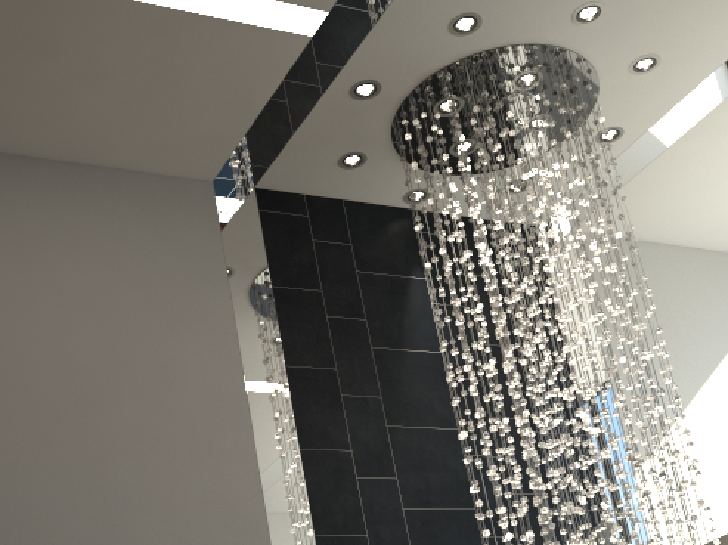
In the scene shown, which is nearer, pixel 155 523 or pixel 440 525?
pixel 155 523

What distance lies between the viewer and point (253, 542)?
718 cm

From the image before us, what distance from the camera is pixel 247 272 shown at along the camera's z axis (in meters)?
8.15

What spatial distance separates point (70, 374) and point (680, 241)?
5273 mm

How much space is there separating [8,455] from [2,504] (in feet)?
0.94

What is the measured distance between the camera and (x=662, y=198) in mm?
9685

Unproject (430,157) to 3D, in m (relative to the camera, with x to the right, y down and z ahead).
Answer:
(0.42, -0.72, 8.60)

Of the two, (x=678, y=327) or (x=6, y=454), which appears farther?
(x=678, y=327)

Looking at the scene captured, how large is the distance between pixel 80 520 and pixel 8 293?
139cm

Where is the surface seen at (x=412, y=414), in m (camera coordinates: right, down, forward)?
(0.31, 0.92, 8.23)

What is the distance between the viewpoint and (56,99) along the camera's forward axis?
7.38 meters

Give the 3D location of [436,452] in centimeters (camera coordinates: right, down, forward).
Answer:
(47, 116, 817)

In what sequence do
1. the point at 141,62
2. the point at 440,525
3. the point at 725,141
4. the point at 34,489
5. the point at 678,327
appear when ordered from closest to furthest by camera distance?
the point at 34,489
the point at 141,62
the point at 440,525
the point at 725,141
the point at 678,327

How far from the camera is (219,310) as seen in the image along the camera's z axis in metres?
7.89

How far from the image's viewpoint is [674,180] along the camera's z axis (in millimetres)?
9486

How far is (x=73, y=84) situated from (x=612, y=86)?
130 inches

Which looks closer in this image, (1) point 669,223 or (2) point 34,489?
(2) point 34,489

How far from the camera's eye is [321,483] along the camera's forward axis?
7618 mm

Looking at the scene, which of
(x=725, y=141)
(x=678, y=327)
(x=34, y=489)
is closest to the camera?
(x=34, y=489)

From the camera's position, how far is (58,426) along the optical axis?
696 cm

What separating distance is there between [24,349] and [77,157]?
1.36 meters

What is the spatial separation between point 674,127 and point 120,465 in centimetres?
436

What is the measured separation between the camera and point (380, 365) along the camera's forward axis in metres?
8.31
